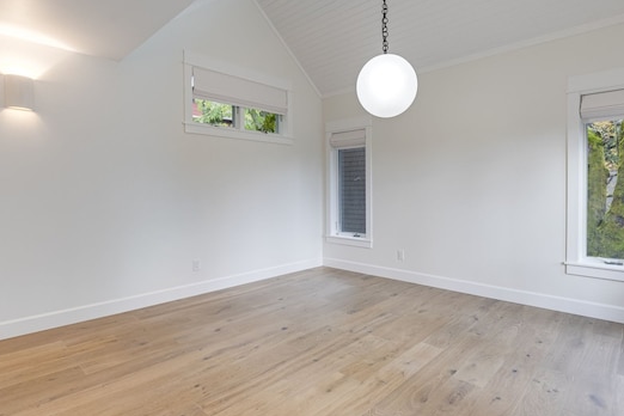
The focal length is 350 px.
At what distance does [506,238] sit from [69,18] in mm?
4268

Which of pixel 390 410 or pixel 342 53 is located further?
pixel 342 53

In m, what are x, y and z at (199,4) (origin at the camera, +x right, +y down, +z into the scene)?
(-1.24, -2.24, 3.84)

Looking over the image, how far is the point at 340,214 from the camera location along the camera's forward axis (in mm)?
5388

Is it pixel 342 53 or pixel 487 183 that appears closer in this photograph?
pixel 487 183

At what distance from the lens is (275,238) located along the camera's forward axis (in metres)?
4.74

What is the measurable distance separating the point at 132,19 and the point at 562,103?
374 cm

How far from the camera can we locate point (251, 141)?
442 cm

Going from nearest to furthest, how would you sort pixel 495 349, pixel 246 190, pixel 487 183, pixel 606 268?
1. pixel 495 349
2. pixel 606 268
3. pixel 487 183
4. pixel 246 190

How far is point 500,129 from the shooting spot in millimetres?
3575

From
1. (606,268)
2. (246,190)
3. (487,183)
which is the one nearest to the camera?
(606,268)

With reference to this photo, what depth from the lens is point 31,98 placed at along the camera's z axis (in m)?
2.88

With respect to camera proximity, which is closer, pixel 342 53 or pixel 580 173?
pixel 580 173

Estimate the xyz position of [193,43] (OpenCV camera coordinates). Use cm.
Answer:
(-129, -180, 383)

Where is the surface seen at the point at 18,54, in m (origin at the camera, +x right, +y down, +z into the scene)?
(-2.37, -1.24, 2.89)

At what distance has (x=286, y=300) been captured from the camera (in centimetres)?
374

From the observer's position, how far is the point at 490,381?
2.12 meters

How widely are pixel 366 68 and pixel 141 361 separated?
2.43m

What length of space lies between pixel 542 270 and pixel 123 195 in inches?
162

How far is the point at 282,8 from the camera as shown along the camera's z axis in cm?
423

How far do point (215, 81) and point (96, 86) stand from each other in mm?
1211

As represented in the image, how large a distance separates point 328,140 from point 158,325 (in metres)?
3.34

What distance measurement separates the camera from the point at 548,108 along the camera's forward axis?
10.7 ft
